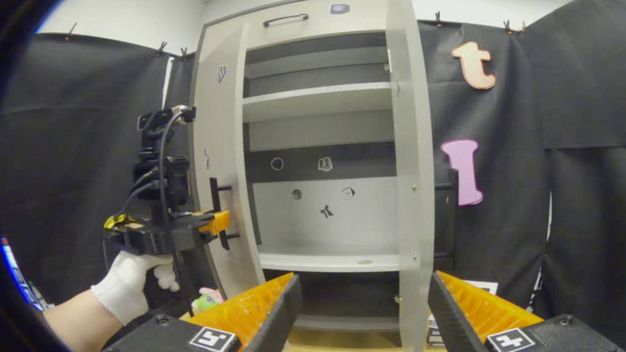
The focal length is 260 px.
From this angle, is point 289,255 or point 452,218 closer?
point 452,218

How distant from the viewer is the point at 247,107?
1.916 ft

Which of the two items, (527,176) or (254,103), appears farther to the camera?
(527,176)

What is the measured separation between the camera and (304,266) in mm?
613

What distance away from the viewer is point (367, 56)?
2.137 ft

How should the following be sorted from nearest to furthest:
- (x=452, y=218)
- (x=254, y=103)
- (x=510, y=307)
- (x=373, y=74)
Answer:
1. (x=510, y=307)
2. (x=452, y=218)
3. (x=254, y=103)
4. (x=373, y=74)

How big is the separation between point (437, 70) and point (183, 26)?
5.354ft

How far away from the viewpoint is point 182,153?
1179 millimetres

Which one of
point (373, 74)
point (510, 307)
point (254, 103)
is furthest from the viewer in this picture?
point (373, 74)

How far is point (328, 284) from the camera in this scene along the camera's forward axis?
0.92 meters

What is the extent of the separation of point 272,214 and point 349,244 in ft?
1.00

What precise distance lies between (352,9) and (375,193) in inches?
24.86

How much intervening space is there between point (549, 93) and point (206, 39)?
133.8 centimetres

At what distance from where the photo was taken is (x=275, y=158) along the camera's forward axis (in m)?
0.90

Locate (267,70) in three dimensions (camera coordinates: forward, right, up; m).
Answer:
(0.738, -0.160, 0.381)

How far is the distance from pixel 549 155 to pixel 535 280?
2.517 feet

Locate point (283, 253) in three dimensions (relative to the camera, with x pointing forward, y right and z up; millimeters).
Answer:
(759, -101, -274)

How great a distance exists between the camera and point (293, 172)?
0.89 metres

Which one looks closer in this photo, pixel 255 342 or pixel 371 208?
pixel 255 342

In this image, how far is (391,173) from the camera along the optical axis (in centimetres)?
78.5

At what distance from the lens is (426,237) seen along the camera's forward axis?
23.8 centimetres

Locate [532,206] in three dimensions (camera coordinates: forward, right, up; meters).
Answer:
(0.823, 0.995, -0.159)

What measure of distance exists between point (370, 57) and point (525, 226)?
3.528ft
